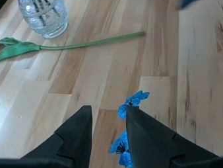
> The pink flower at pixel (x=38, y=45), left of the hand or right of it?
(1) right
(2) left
(2) left
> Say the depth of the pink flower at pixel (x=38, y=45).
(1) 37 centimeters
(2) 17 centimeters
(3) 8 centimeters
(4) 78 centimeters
(1) 37 centimeters
